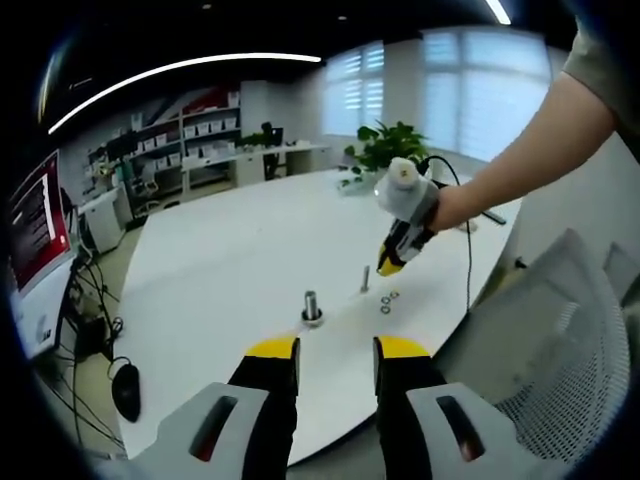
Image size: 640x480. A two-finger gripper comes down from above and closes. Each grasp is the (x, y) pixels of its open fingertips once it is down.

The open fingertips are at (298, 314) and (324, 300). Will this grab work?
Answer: Yes

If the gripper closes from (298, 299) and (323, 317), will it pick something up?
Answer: Yes

